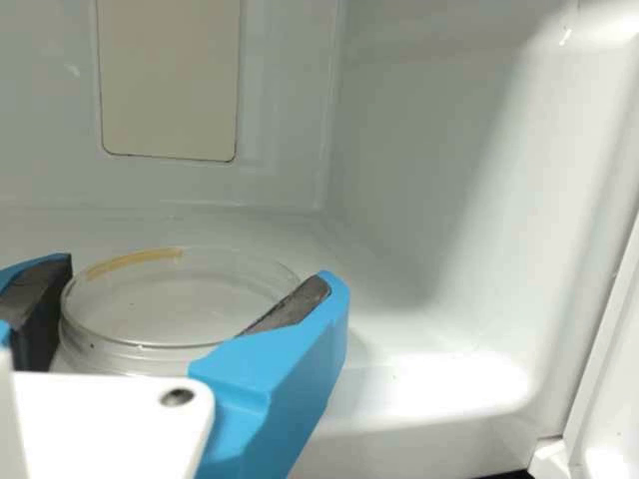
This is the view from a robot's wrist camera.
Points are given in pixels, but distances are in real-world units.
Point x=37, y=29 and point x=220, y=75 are 12.3 centimeters apart.
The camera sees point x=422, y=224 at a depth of 24.6 centimeters.
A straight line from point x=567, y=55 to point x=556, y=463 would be 15.1 centimeters long.
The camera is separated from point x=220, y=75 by 33.4 centimeters.
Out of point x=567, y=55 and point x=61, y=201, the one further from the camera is point x=61, y=201.
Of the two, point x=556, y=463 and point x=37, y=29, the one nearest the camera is point x=556, y=463.
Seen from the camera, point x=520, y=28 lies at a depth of 17.9 centimeters.
